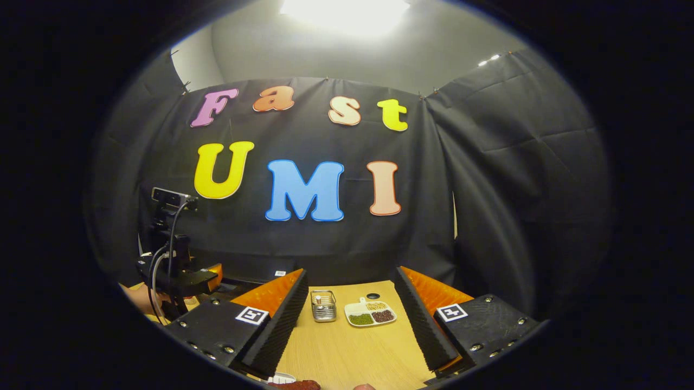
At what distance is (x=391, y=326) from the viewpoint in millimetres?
367

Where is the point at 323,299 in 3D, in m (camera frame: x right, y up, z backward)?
(-0.079, -0.361, -0.460)

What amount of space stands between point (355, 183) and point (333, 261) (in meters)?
0.42

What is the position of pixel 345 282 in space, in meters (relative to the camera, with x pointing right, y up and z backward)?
(-0.014, -0.439, -0.721)

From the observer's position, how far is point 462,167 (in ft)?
2.74

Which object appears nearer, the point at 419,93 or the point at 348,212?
the point at 348,212

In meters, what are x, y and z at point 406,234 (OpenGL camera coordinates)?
(0.296, -0.203, -0.833)

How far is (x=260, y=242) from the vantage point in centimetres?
66.2

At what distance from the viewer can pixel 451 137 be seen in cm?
91.3

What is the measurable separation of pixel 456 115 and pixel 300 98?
982mm

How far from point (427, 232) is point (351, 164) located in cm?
56.0

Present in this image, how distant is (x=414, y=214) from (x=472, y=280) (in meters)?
0.57

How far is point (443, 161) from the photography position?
92.9 centimetres

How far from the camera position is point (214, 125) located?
66.1cm

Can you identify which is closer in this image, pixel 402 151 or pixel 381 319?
pixel 381 319

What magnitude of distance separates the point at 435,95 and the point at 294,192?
1301 millimetres

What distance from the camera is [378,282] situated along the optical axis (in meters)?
0.72

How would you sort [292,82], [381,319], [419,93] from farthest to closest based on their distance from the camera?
[419,93]
[292,82]
[381,319]

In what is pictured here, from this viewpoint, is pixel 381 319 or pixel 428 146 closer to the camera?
pixel 381 319

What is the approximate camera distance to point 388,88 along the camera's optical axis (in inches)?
40.71

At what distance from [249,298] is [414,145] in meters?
1.07

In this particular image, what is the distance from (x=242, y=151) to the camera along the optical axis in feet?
2.27

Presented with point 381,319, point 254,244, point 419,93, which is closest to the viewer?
point 381,319
